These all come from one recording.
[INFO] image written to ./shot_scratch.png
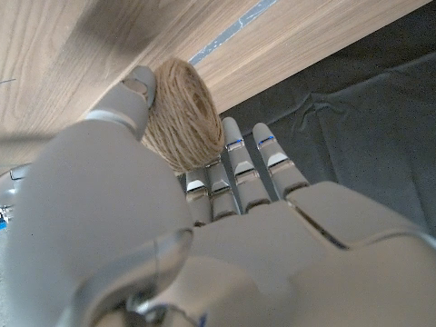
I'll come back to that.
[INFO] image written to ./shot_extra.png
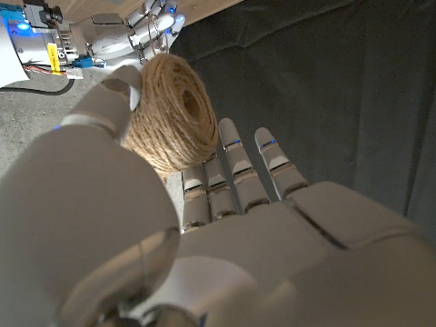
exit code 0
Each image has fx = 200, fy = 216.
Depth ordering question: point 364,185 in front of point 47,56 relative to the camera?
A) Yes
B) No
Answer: B
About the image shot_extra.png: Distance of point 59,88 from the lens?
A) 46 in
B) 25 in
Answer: B
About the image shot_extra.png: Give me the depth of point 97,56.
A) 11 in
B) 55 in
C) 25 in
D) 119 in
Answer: A
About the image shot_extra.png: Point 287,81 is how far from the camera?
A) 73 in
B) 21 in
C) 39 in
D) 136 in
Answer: B
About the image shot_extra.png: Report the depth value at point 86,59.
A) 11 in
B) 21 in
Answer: A
